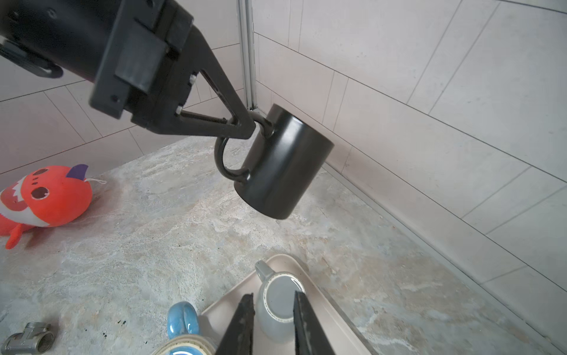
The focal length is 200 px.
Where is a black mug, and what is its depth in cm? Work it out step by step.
Pixel: (290, 149)
Opposite edges: (240, 196), (294, 116)
Apparent span = √((294 − 240)² + (196 − 116)²) = 97 px
Actual span ≈ 9.5 cm
Distance from the camera = focal length × actual span ÷ apparent span = 200 × 9.5 ÷ 97 = 19.6 cm
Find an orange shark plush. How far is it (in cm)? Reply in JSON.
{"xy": [50, 197], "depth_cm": 35.1}
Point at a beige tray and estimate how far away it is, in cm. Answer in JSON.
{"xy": [215, 317], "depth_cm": 31.6}
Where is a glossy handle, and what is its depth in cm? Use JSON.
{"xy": [182, 314], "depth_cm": 23.8}
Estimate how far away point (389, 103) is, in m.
0.362
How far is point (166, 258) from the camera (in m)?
0.374
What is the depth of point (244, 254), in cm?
38.0
